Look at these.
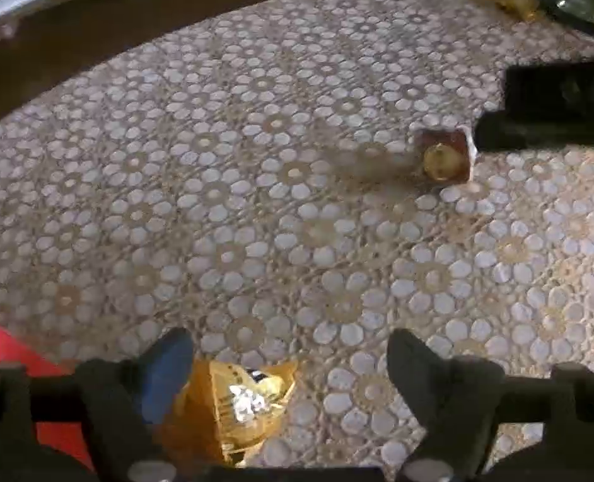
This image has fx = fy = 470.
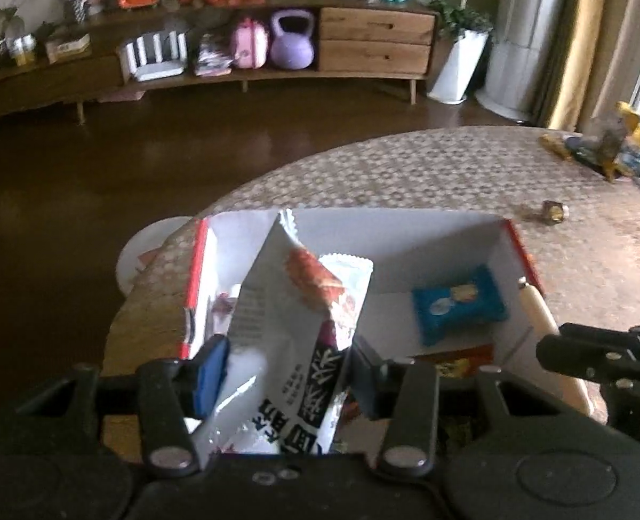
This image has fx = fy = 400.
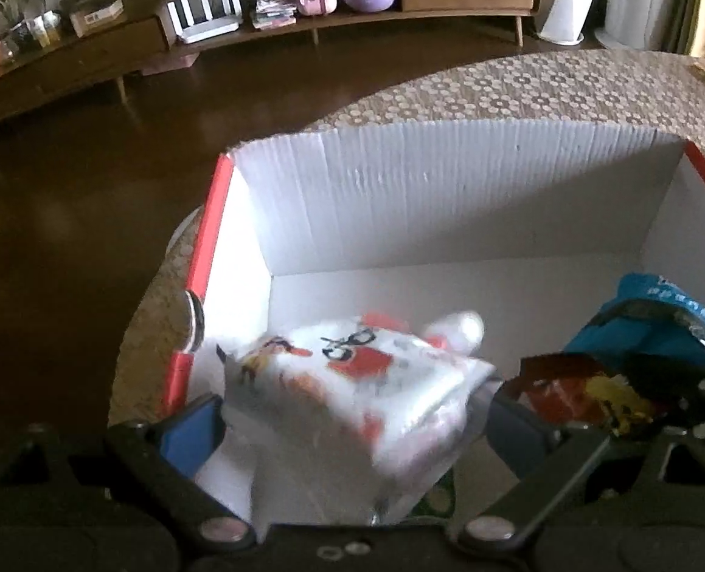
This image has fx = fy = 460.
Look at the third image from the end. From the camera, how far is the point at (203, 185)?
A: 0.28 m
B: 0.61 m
A
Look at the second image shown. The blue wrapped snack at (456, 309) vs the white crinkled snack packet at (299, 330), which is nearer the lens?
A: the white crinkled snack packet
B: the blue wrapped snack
A
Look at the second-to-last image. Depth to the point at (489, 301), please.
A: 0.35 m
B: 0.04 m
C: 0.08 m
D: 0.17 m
A
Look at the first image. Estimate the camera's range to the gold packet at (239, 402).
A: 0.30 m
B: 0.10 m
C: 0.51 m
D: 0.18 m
D
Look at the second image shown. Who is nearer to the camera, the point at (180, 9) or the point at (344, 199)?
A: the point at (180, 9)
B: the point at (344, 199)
B
